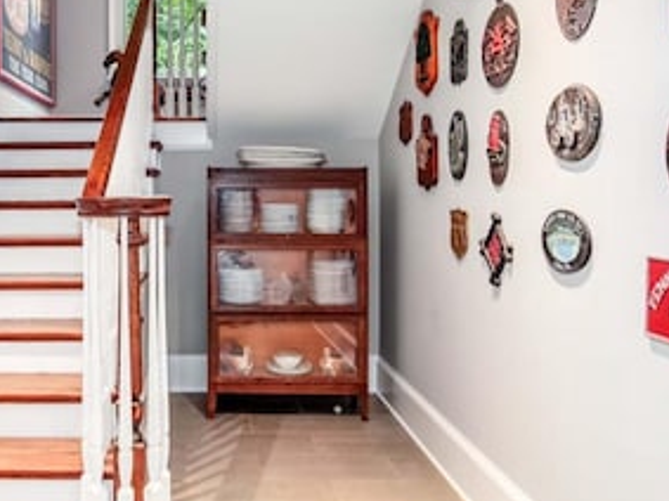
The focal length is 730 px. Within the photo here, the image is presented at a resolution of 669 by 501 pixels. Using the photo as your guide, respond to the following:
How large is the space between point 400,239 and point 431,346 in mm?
762

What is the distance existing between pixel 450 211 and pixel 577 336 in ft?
3.82

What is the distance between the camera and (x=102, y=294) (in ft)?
6.50

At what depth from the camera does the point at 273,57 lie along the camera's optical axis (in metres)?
3.75

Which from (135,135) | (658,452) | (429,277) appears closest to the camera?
(658,452)

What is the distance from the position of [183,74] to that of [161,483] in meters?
3.30

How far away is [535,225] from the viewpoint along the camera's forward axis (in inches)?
93.4

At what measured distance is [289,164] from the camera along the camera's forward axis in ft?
13.1

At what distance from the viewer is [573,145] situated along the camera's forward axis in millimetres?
2098

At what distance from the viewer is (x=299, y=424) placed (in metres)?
3.76

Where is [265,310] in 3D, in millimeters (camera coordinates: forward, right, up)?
(3877, -378, -315)

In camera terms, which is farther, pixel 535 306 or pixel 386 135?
pixel 386 135

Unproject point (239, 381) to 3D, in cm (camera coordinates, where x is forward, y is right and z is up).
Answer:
(385, -51, -69)

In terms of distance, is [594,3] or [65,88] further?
[65,88]

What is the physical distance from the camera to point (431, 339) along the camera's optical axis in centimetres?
350

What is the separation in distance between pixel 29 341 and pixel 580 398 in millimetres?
1884

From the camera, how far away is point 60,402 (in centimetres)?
245

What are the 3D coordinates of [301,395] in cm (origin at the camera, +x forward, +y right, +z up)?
(404, -20, -78)

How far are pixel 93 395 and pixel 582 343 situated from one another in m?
1.32

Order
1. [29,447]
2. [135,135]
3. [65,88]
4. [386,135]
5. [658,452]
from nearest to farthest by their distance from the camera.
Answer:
[658,452] < [29,447] < [135,135] < [386,135] < [65,88]

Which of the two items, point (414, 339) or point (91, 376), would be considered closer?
point (91, 376)

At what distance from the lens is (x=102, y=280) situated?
1971 millimetres

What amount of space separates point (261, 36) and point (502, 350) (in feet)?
6.37
